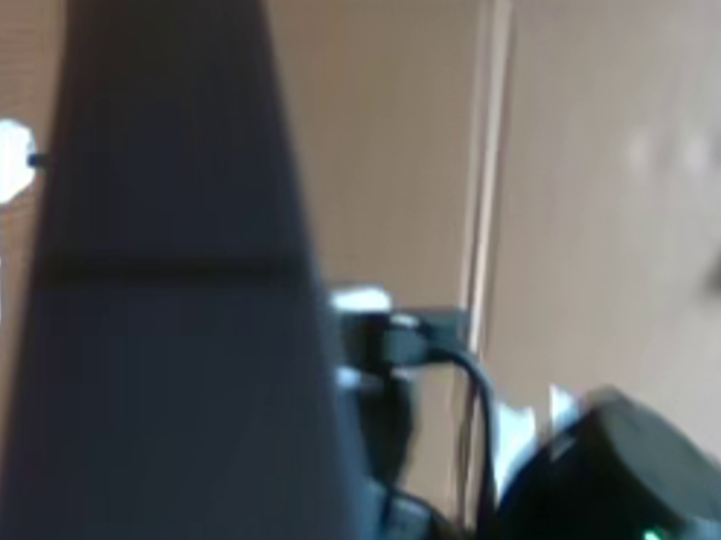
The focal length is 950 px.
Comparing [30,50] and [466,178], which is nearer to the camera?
[30,50]

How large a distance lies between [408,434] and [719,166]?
0.797m

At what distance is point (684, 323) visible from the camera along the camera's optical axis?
42.68 inches

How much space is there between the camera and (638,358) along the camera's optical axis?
109.1 centimetres

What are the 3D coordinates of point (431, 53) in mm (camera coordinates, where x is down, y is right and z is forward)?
(-218, 66, 991)

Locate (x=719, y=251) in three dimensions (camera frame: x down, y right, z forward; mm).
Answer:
(-18, 363, 1067)

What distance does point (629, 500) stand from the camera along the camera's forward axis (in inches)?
12.82

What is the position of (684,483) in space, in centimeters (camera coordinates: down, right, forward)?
(7.3, 10.7, 34.3)

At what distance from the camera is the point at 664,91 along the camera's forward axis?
1.019 meters

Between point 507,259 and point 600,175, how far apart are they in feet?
0.409

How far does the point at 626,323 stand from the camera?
107.9 centimetres

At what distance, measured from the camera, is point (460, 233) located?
1.040m

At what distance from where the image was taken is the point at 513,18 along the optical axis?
38.97 inches

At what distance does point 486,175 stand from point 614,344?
0.770ft

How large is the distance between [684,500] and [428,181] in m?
0.712

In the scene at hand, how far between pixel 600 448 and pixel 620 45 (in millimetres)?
745

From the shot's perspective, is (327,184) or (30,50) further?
(327,184)

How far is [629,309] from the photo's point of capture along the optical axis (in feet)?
3.529

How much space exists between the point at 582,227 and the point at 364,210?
0.226 metres

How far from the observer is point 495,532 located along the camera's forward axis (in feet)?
1.174
